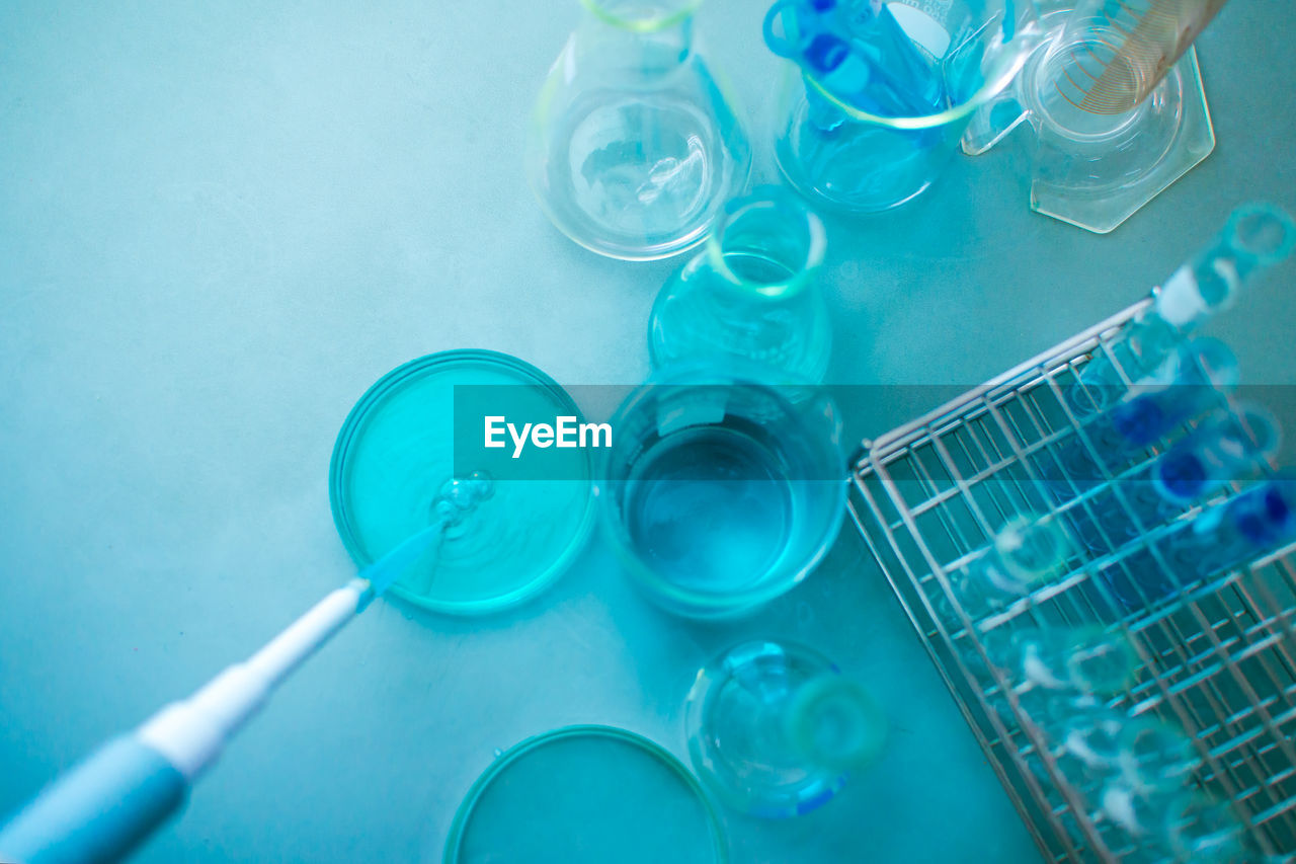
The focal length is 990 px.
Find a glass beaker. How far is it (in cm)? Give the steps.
Position in the image: (723, 488)
Endpoints: (666, 608), (770, 374)
Size in the image = sqrt((770 - 666)**2 + (608 - 374)**2) = 256 px
Actual size ~ 8.0 cm
Distance = focal length * actual size / size in the image = 990 * 8.0 / 256 = 30.9 cm
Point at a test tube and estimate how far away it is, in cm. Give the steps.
Position in the image: (1184, 476)
Endpoints: (1082, 539), (1274, 419)
Size in the image = sqrt((1274 - 1082)**2 + (539 - 419)**2) = 226 px
Actual size ~ 6.5 cm
Distance = focal length * actual size / size in the image = 990 * 6.5 / 226 = 28.5 cm
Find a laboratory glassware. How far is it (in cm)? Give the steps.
Position in the image: (422, 462)
Endpoints: (374, 384), (552, 581)
Size in the image = sqrt((552 - 374)**2 + (581 - 384)**2) = 266 px
Actual size ~ 9.0 cm
Distance = focal length * actual size / size in the image = 990 * 9.0 / 266 = 33.5 cm
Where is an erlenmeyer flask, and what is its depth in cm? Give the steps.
Position in the image: (749, 294)
Endpoints: (661, 366), (817, 218)
Size in the image = sqrt((817 - 661)**2 + (366 - 218)**2) = 215 px
Actual size ~ 6.6 cm
Distance = focal length * actual size / size in the image = 990 * 6.6 / 215 = 30.4 cm
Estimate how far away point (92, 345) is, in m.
0.34
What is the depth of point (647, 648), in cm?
32.9
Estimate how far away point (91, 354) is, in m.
0.34
